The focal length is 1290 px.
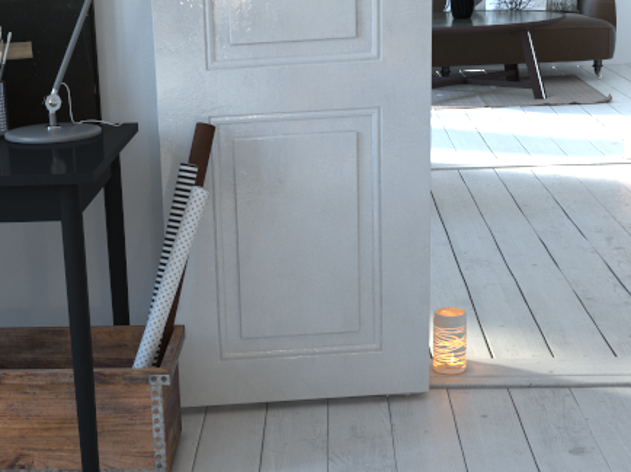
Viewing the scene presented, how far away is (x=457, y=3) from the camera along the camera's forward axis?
347 inches

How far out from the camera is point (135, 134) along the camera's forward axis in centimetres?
331

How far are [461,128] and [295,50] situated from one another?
4539mm

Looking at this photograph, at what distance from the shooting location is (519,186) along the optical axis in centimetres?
598

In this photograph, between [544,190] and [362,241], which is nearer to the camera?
[362,241]

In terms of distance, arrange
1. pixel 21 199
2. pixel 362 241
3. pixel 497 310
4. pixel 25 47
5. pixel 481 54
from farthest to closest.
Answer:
pixel 481 54 → pixel 497 310 → pixel 362 241 → pixel 25 47 → pixel 21 199

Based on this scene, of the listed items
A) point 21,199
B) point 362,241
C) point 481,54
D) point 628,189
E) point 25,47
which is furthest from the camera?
point 481,54

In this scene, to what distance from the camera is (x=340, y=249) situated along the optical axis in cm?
327

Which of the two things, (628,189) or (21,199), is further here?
(628,189)

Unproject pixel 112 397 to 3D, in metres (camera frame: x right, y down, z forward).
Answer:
(-0.45, 0.36, 2.84)

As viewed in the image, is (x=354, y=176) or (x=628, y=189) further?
(x=628, y=189)

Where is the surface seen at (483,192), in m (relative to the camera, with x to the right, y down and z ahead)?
(0.74, -0.19, 5.88)

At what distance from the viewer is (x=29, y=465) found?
288cm

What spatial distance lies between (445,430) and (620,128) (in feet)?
15.0

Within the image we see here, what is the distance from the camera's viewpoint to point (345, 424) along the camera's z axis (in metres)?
3.24

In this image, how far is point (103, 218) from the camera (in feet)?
11.0

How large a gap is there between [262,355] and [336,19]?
0.86 meters

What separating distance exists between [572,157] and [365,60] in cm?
356

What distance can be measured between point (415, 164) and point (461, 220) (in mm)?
2158

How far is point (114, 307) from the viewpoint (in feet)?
10.5

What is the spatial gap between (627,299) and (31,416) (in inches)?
84.5

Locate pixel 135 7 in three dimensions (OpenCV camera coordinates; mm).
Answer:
(-450, -570, 3236)

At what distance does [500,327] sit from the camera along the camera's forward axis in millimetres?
3983
